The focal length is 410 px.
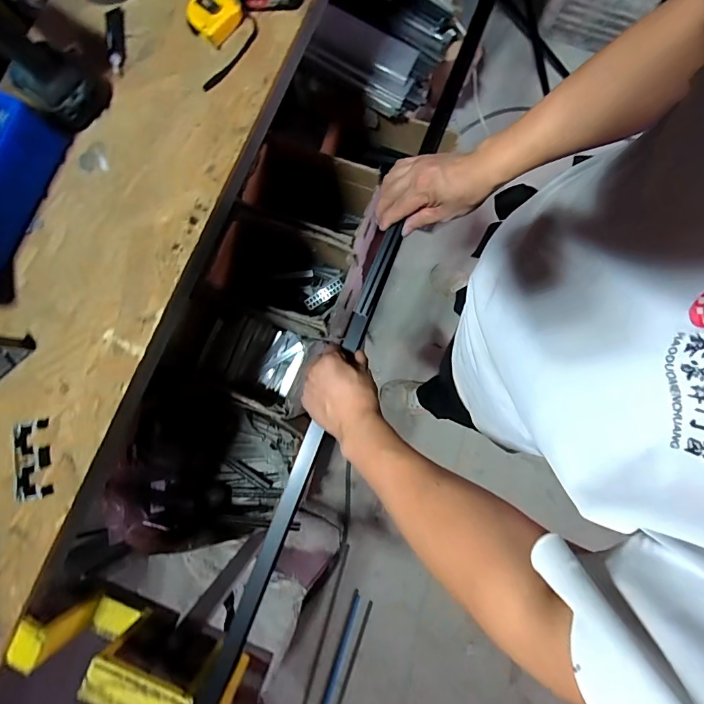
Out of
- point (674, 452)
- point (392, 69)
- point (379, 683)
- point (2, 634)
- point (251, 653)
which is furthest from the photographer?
point (379, 683)

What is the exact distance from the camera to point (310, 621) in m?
1.383

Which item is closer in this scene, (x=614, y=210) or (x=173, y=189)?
(x=614, y=210)

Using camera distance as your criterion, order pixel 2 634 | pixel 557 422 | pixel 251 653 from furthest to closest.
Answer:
pixel 251 653 > pixel 2 634 > pixel 557 422

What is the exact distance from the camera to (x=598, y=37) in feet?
4.655

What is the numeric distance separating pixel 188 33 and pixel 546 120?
52.4 centimetres

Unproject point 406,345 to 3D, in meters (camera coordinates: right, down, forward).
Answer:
(0.193, -0.032, 1.416)

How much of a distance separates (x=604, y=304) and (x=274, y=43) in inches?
23.46

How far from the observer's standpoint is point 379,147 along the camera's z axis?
122.8cm

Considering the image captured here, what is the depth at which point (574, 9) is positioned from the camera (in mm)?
1366

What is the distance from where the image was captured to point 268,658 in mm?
631

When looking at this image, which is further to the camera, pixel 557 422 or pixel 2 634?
pixel 2 634

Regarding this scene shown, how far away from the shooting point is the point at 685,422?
0.634 ft

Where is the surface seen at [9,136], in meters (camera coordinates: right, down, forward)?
(-0.429, -0.274, 0.515)

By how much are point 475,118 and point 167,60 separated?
1.239 metres

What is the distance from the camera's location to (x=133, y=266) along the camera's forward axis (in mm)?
553

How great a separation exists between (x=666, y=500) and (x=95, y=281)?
0.628m

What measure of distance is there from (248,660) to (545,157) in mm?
752

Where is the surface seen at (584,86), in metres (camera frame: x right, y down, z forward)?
(0.231, -0.263, 0.377)

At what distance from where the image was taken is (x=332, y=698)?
139.9 cm

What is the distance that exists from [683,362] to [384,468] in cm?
27.3

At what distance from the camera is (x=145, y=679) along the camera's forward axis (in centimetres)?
52.7

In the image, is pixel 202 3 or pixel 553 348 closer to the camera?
pixel 553 348
